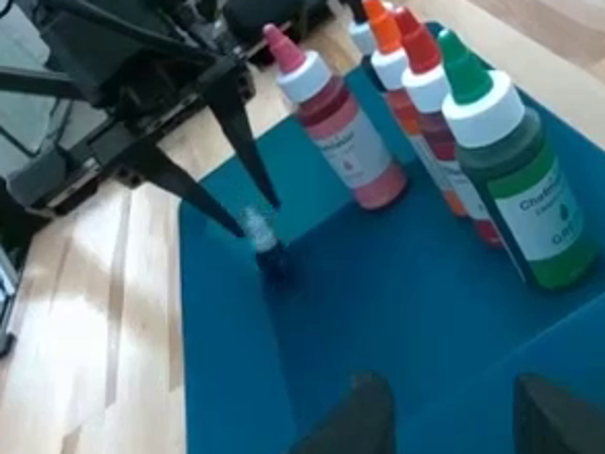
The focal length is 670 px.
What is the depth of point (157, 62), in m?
0.348
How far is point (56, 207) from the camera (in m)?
0.697
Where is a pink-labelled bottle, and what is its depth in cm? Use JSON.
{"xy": [331, 114], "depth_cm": 36.2}
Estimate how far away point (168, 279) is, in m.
0.501
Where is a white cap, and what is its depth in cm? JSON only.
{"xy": [486, 120], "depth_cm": 23.4}
